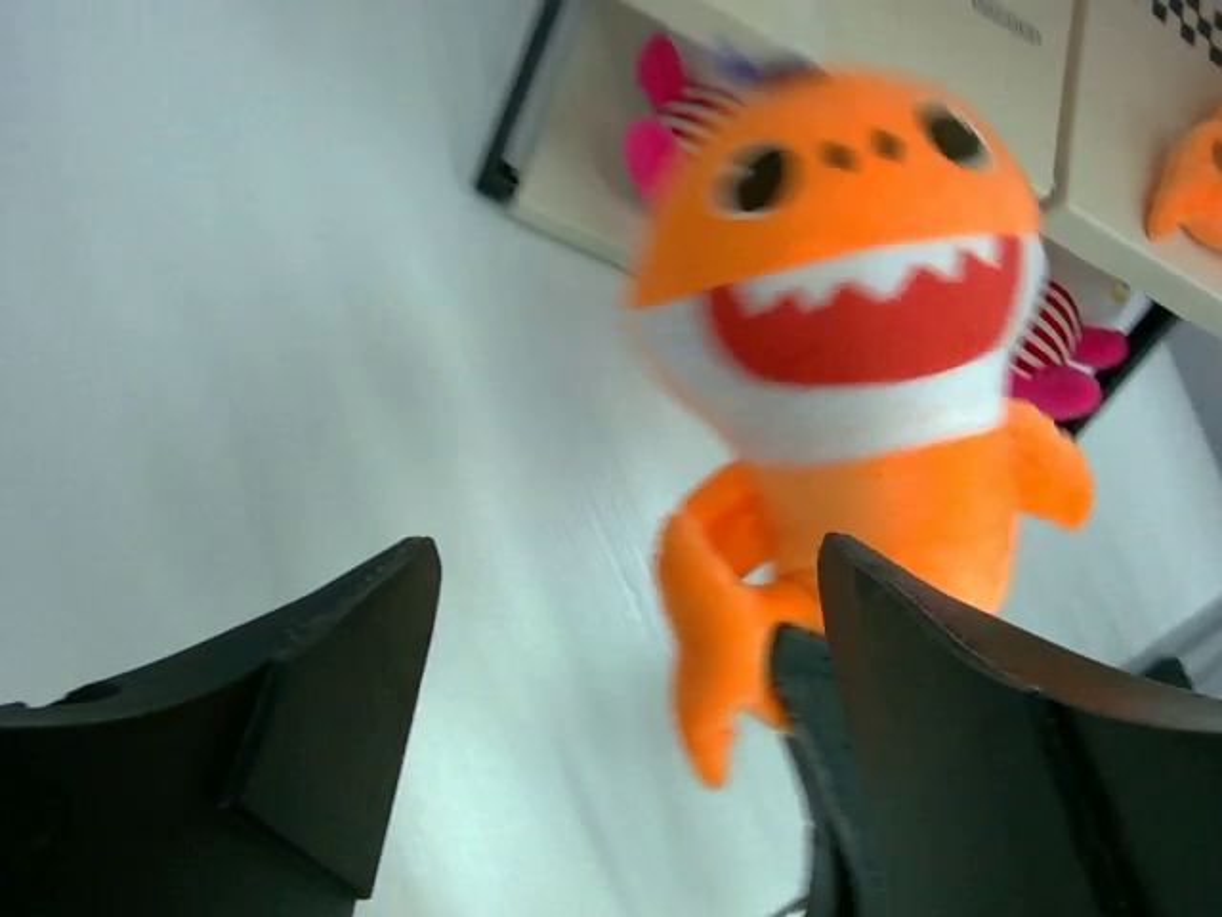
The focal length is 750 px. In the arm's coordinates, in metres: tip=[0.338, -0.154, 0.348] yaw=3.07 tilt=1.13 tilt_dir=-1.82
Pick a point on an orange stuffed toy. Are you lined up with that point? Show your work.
Orange stuffed toy: pixel (1186, 201)
Spot straight below the gripper: (449, 606)
Offset right in the image ≈ 0.322 m
Offset up in the image ≈ 0.191 m
Image right, in the arm's axes = (cos(yaw), sin(yaw)) = (cos(3.07), sin(3.07)) = (-0.997, 0.072)
Image up, in the arm's axes = (-sin(yaw), cos(yaw)) = (-0.072, -0.997)
Move = offset right * image right + offset up * image up = 0.322 * (-0.997, 0.072) + 0.191 * (-0.072, -0.997) = (-0.335, -0.167) m
Target = tip + move = (0.338, -0.154) + (-0.335, -0.167) = (0.003, -0.321) m
Distance to move = sqrt((-0.335)^2 + (-0.167)^2) = 0.374 m
Lined up (within 0.02 m)? 0.374 >= 0.02, so no
